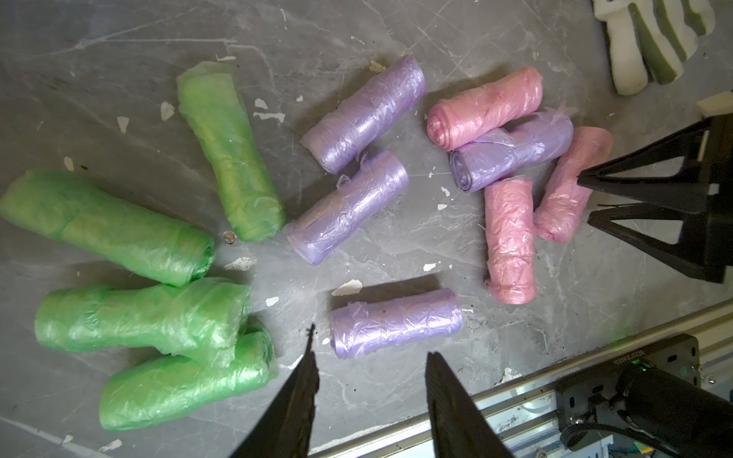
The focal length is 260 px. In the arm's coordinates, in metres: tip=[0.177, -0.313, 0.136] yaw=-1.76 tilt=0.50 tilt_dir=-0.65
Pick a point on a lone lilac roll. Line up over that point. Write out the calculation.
Lone lilac roll: pixel (397, 321)
Going straight down, the gripper lands at: (333, 281)
Offset right in the image ≈ 0.046 m
Offset up in the image ≈ -0.025 m
Image right, in the arm's axes = (cos(yaw), sin(yaw)) = (cos(-1.76), sin(-1.76)) = (-0.188, -0.982)
Image up, in the arm's axes = (-sin(yaw), cos(yaw)) = (0.982, -0.188)
Move = offset right × image right + offset up × image up = 0.046 × (-0.188, -0.982) + (-0.025) × (0.982, -0.188) = (-0.033, -0.040) m
Target = tip + move = (0.177, -0.313) + (-0.033, -0.040) = (0.144, -0.353) m
Distance to move = √((-0.033)² + (-0.040)²) = 0.052 m
Already lined up (within 0.02 m)? 0.052 ≥ 0.02, so no
